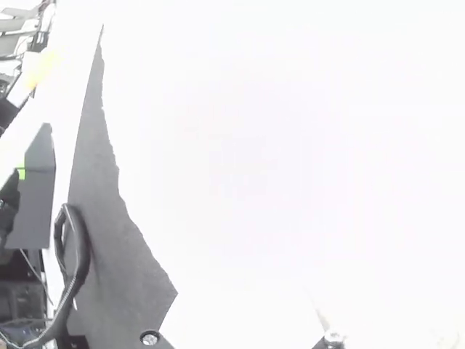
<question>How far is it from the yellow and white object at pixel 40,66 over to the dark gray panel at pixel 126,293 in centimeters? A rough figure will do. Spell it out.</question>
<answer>Nineteen centimetres.</answer>
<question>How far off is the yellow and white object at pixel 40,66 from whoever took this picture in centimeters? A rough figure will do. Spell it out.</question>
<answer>Twenty-seven centimetres.</answer>
